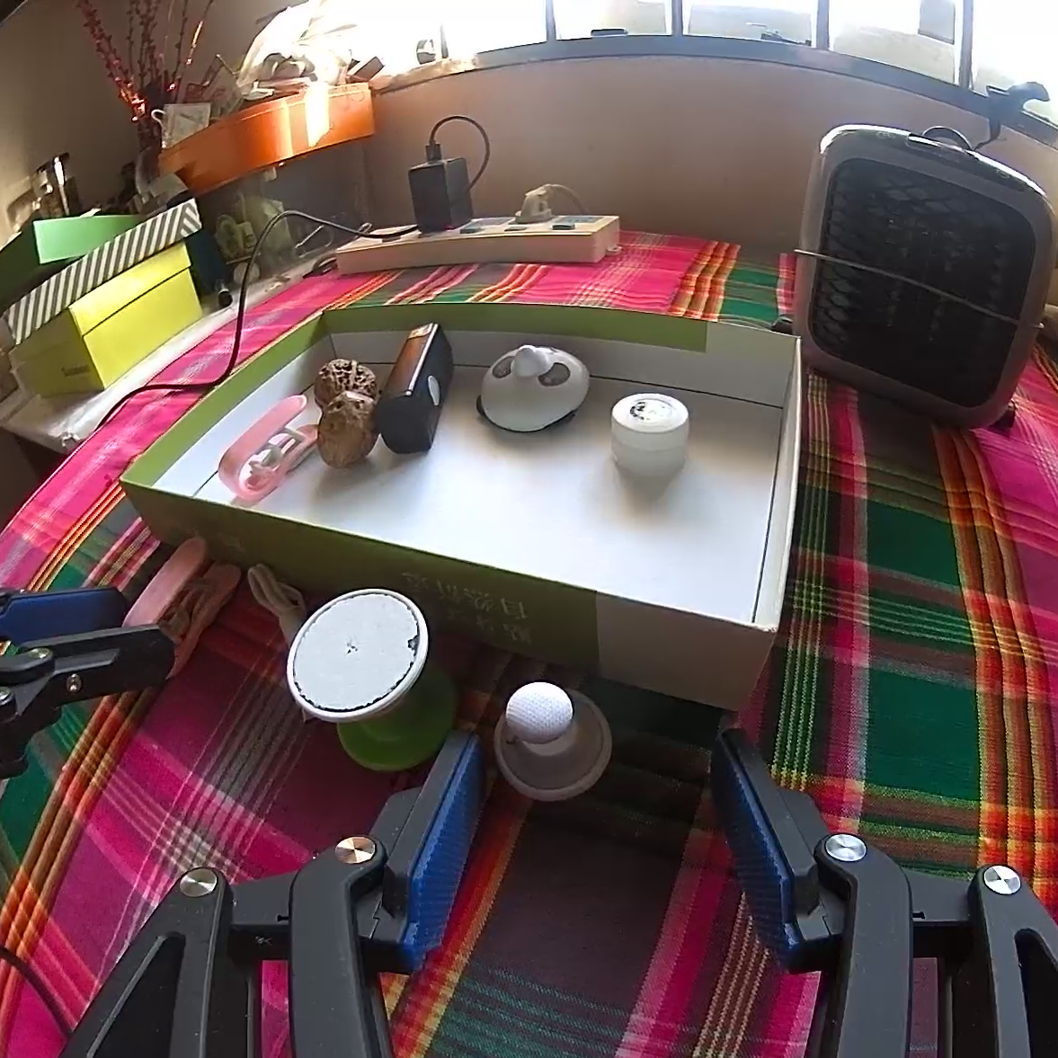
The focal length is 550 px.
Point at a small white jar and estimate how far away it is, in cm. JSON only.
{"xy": [650, 432], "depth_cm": 17.4}
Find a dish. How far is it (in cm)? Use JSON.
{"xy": [571, 768], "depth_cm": 11.1}
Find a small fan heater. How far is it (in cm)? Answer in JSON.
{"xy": [925, 271], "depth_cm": 16.8}
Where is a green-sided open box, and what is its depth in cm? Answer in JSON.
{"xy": [507, 603], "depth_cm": 12.3}
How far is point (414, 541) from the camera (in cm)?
17.3
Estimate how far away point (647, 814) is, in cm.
11.8
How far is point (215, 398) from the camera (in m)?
0.19
